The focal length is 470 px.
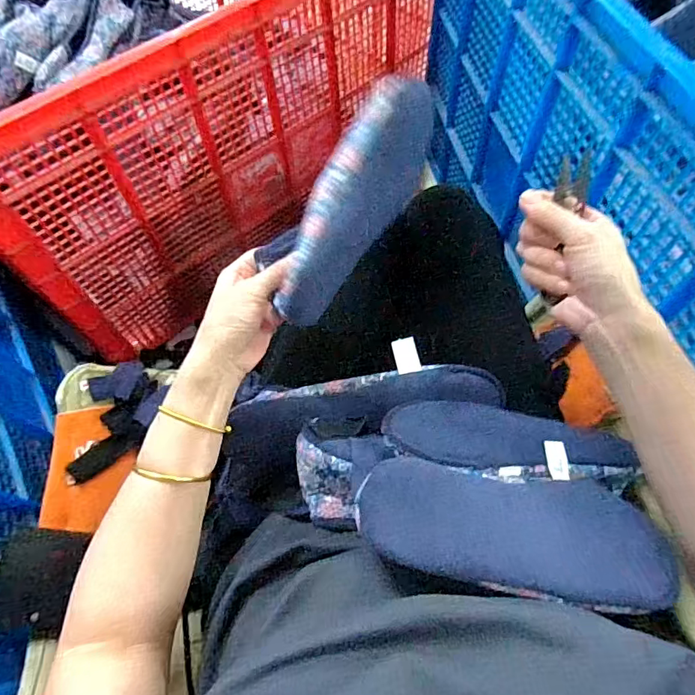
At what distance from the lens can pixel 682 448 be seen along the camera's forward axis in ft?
1.10

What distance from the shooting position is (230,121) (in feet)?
2.68

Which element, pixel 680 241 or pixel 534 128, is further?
pixel 534 128

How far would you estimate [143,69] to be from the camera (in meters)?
0.66

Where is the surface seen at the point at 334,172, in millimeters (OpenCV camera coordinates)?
(-11, -147, 395)

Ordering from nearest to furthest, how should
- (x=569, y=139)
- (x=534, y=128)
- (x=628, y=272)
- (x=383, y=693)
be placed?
(x=383, y=693)
(x=628, y=272)
(x=569, y=139)
(x=534, y=128)

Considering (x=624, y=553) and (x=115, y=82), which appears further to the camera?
(x=115, y=82)

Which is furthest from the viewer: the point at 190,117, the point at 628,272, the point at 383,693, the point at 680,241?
the point at 190,117

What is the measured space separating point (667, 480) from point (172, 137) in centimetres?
78.7

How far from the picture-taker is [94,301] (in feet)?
2.75

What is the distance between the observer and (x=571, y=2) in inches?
20.75

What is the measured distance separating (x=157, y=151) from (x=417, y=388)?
600 mm

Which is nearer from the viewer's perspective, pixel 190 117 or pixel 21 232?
pixel 21 232

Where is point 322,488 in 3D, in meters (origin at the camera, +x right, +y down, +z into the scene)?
(-0.021, 0.116, 0.390)

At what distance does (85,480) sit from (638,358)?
0.51m

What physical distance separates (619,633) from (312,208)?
33.6cm

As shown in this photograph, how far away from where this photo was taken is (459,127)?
924 mm

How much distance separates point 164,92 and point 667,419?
75.0cm

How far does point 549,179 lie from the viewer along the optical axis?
63.0cm

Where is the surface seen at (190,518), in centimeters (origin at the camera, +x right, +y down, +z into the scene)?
(-12.2, 13.2, 36.7)

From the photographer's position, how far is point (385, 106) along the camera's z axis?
408mm

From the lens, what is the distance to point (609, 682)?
0.22m

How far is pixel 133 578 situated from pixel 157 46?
2.221ft
